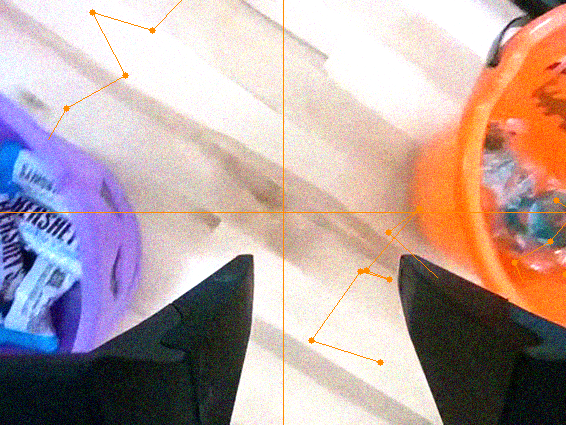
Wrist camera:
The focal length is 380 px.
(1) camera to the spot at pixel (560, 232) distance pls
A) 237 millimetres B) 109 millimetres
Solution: A
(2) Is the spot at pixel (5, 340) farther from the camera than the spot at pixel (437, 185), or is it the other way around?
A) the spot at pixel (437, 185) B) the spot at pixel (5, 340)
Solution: B
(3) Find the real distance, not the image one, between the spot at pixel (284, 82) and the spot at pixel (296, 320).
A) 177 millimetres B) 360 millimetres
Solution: A
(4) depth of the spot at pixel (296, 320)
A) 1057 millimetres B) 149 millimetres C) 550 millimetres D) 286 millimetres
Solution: D
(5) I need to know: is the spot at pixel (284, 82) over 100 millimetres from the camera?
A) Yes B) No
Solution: A
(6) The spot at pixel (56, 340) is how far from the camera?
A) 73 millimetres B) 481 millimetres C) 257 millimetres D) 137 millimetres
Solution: C
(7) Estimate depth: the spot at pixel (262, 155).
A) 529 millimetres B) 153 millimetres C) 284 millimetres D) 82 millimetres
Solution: C
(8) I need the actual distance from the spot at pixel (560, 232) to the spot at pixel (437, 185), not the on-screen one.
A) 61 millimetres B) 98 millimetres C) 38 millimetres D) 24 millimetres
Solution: B
